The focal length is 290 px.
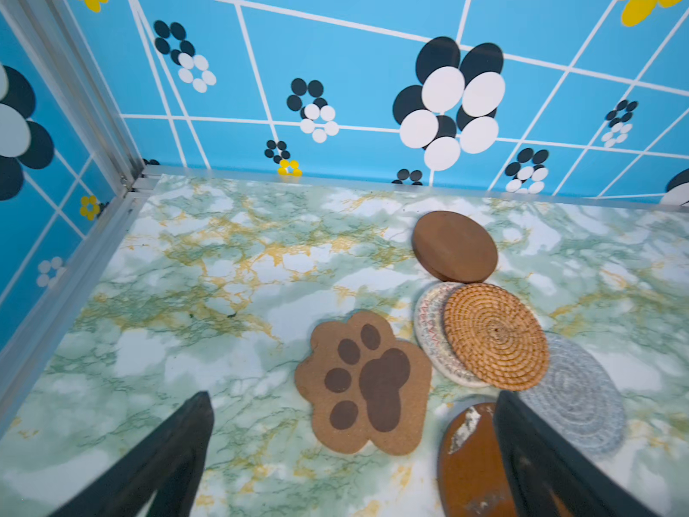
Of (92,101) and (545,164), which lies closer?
(92,101)

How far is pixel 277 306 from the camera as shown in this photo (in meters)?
0.312

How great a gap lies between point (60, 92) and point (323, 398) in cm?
43.8

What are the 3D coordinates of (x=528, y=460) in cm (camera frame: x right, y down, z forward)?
(4.9, 5.1, 8.0)

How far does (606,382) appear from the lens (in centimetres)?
28.8

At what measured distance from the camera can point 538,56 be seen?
0.340 m

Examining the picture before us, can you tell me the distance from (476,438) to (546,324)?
157 millimetres

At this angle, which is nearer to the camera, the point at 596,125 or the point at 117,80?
the point at 117,80

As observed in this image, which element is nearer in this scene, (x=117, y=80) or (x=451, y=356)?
(x=451, y=356)

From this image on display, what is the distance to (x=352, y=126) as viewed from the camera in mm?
409

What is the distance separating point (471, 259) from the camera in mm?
356

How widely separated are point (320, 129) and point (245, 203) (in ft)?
0.477

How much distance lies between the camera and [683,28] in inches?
12.39

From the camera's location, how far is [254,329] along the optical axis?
296mm

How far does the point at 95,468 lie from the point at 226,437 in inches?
3.55

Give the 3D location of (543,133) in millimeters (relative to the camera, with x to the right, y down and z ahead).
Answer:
(299, -176, 416)

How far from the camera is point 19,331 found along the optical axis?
12.52 inches
